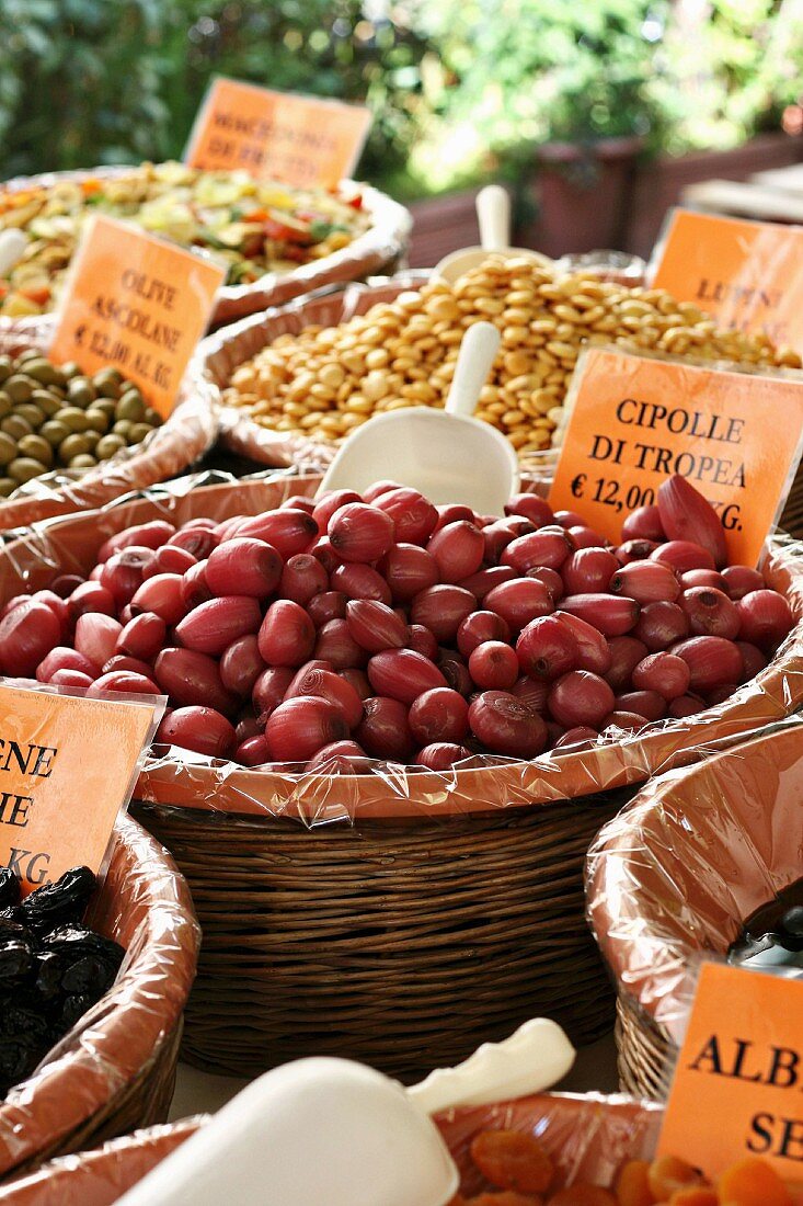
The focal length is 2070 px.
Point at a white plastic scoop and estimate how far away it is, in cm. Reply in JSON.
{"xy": [436, 443], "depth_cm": 137.5}
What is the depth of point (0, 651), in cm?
120.5
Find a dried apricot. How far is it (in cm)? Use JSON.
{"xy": [513, 1160], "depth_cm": 88.5}
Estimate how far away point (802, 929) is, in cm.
100.7
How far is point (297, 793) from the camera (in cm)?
103.5
